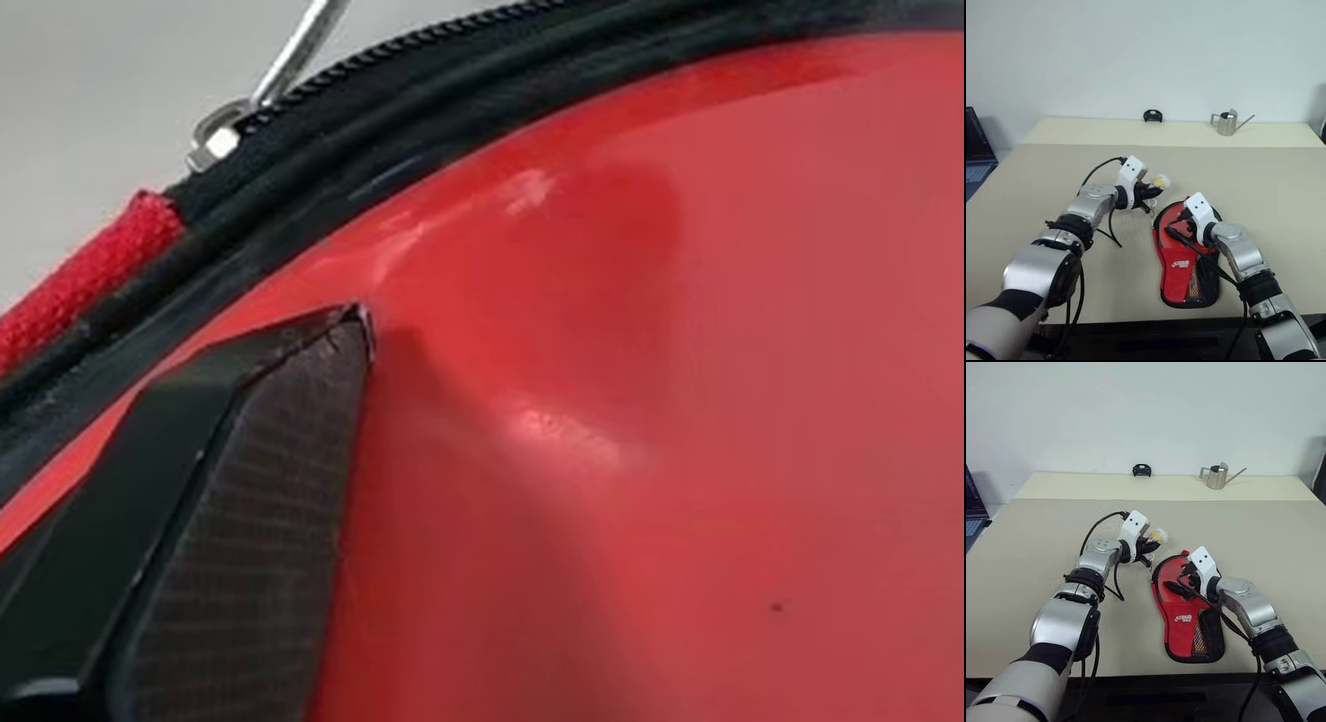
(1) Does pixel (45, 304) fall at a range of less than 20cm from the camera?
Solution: yes
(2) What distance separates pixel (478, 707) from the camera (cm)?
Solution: 9.3cm
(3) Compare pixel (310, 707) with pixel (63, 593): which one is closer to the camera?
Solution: pixel (63, 593)
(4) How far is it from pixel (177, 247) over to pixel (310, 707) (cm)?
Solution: 4.1cm
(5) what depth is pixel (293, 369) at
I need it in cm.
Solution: 9.1cm
